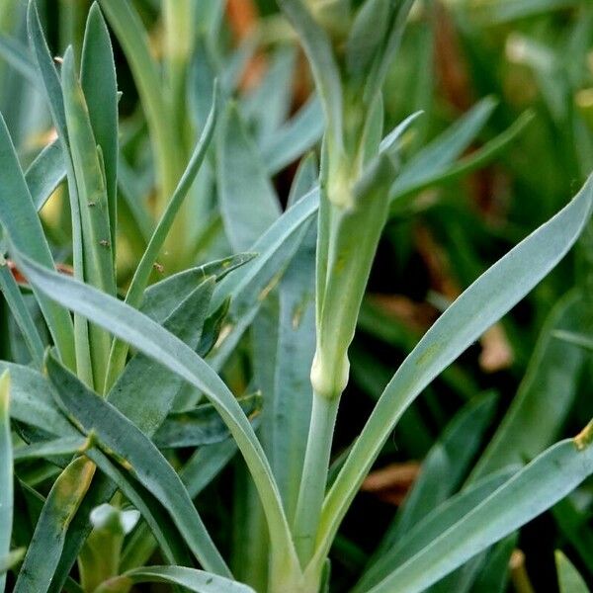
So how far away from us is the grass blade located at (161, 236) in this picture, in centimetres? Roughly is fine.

31cm

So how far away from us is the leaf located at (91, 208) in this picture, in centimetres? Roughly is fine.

31cm

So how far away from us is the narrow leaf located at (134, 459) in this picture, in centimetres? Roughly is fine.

29cm

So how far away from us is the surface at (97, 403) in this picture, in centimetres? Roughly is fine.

29cm

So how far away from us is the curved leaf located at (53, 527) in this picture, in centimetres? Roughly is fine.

30cm

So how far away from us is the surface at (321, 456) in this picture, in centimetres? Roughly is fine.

30cm

